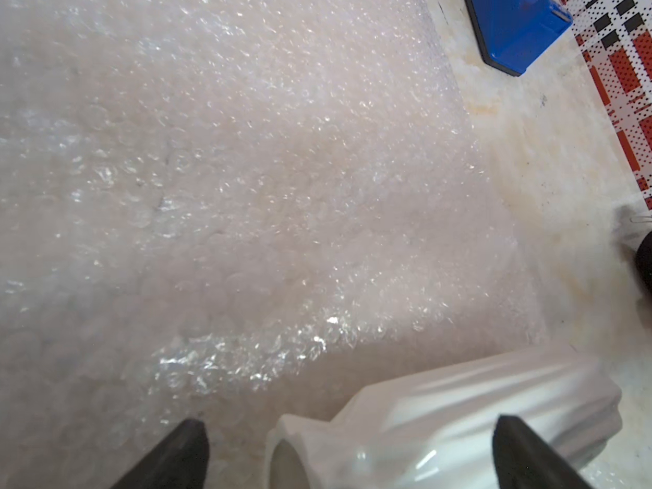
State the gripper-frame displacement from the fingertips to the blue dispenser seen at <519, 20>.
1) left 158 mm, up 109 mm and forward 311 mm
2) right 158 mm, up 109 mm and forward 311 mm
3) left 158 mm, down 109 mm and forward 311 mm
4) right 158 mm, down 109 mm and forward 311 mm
2) right 158 mm, up 109 mm and forward 311 mm
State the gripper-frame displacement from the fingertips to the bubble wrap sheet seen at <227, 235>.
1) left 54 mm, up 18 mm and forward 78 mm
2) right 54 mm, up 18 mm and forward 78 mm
1) left 54 mm, up 18 mm and forward 78 mm
